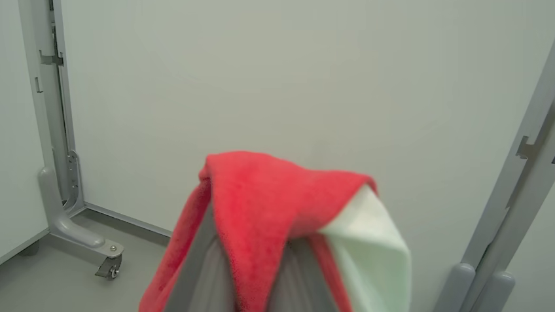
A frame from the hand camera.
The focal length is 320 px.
Between the point at (452, 86) and the red jersey at (259, 192), how far is it, in cm? -> 57.4
How much distance separates the camera from the point at (403, 223), in cm? -> 66.7
Compute the depth of the point at (356, 97) in camera coordinates. (in cm) -> 60.4
Let me know the depth of the red jersey at (259, 192). (in cm) -> 8.4
